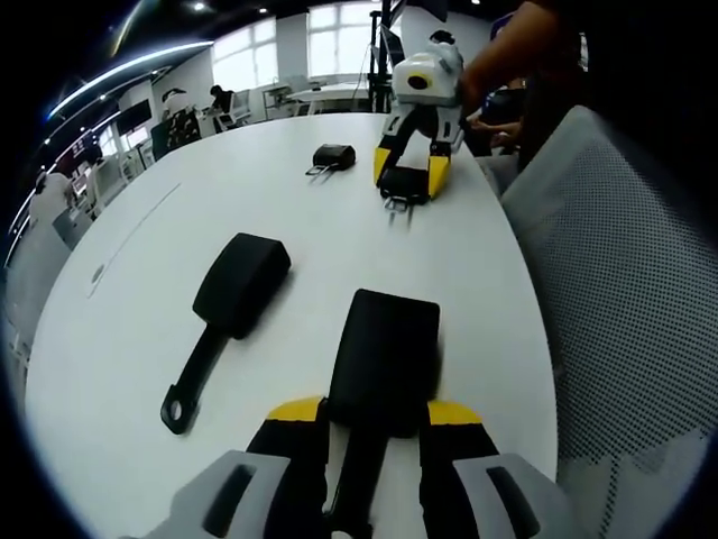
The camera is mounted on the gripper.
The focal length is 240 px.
> How much further from the lens than the surface at x=361, y=119 is the surface at x=282, y=111? Roughly is fine. Say it as you would aloud.
two hundred fifty-six centimetres
> Of the surface at x=341, y=87 and the surface at x=473, y=347, which one is farther from the camera?
the surface at x=341, y=87
> Camera-to-surface at x=436, y=100 range? Roughly is fine. Say it as you would aloud.
twenty-one centimetres
> How much distance lies between the surface at x=361, y=119 and the surface at x=282, y=111, point to point? Roughly is fine. Say it as you would aloud.
three hundred ninety-one centimetres
